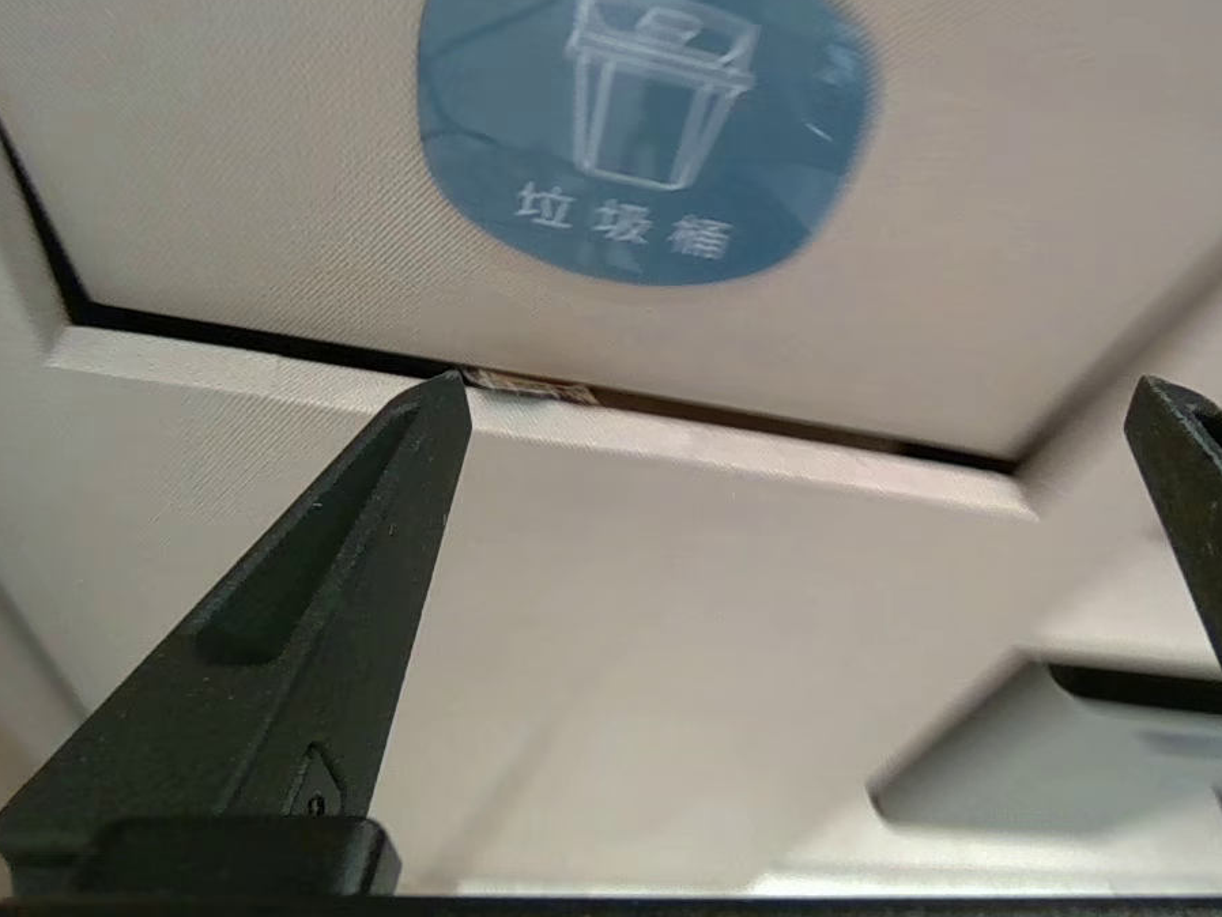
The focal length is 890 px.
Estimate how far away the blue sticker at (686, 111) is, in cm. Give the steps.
True size ≈ 9.9 cm
Opposite edges: (418, 111), (868, 111)
Apparent size = 868 - 418 = 450 px
Depth = focal length * true size / apparent size = 890 * 9.9 / 450 = 19.6 cm
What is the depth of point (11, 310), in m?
0.222
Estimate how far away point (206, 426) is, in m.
0.253
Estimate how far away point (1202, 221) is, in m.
0.228
